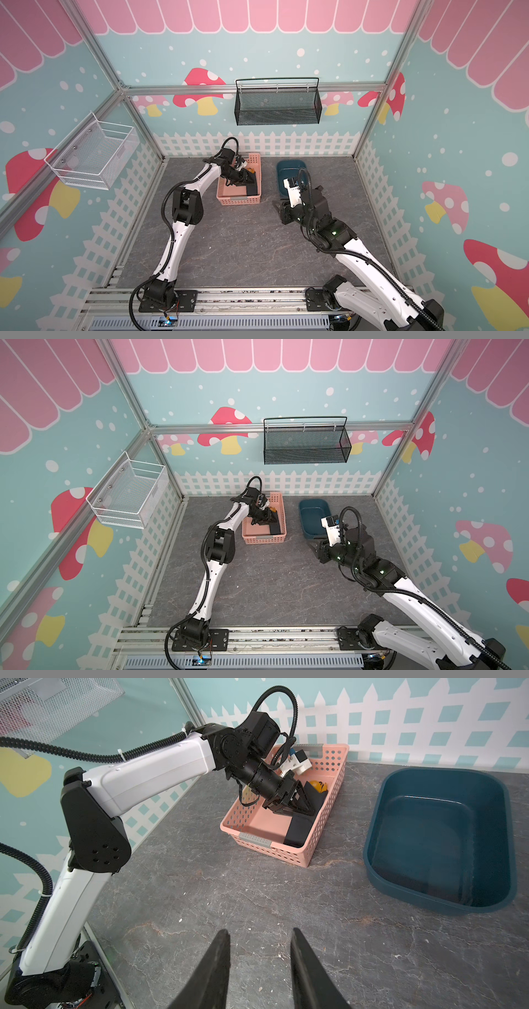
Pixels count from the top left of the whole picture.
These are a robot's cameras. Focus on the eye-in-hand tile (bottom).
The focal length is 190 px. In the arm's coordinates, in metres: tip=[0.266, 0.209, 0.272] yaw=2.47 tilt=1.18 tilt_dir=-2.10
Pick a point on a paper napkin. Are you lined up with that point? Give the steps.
Paper napkin: at (299, 828)
Where the gripper would land if lowered vertically: (311, 981)
Gap right in the picture ≈ 0.024 m (measured parallel to the ground, though from here the point appears left of the landing spot)
Gap up in the picture ≈ 0.264 m
Picture right, in the arm's axes = (cos(yaw), sin(yaw)) = (cos(2.47), sin(2.47)) = (-0.783, 0.622)
Picture up, in the arm's axes = (-sin(yaw), cos(yaw)) = (-0.622, -0.783)
Move = gap right · picture right + gap up · picture up = 0.024 · (-0.783, 0.622) + 0.264 · (-0.622, -0.783) = (-0.183, -0.192) m
Goal = tip + move = (0.266, 0.209) + (-0.183, -0.192) = (0.083, 0.017) m
Distance to move = √((-0.183)² + (-0.192)²) = 0.265 m
Lined up (within 0.02 m)? 0.265 ≥ 0.02, so no
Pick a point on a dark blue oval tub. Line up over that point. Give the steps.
Dark blue oval tub: at (443, 771)
Where the gripper would land if lowered vertically: (311, 981)
Gap right in the picture ≈ 0.296 m
Gap up in the picture ≈ 0.276 m
Picture right, in the arm's axes = (cos(yaw), sin(yaw)) = (cos(2.47), sin(2.47)) = (-0.783, 0.622)
Picture up, in the arm's axes = (-sin(yaw), cos(yaw)) = (-0.622, -0.783)
Move = gap right · picture right + gap up · picture up = 0.296 · (-0.783, 0.622) + 0.276 · (-0.622, -0.783) = (-0.403, -0.032) m
Goal = tip + move = (0.266, 0.209) + (-0.403, -0.032) = (-0.137, 0.177) m
Distance to move = √((-0.403)² + (-0.032)²) = 0.404 m
Lined up before moving (within 0.02 m)? 0.404 ≥ 0.02, so no
